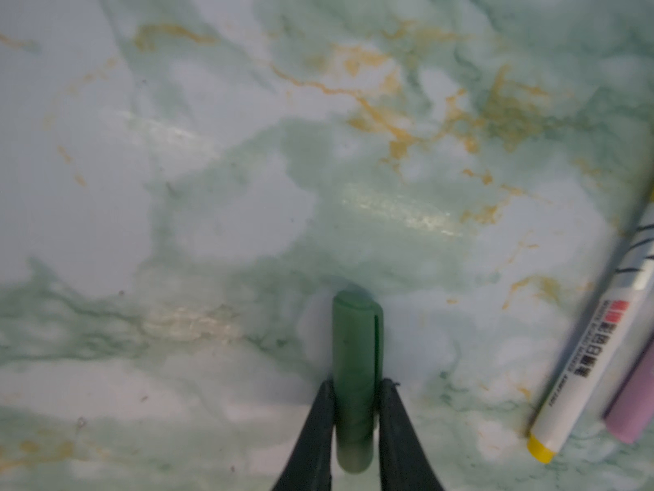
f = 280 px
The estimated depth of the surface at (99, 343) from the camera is 8.8 cm.
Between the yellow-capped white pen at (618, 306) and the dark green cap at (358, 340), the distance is 9.1 cm.
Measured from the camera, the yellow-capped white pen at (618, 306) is 8.5 cm away.
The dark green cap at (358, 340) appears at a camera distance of 7.9 cm.
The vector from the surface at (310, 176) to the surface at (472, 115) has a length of 4.9 cm.
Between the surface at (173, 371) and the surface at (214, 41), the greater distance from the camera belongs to the surface at (173, 371).
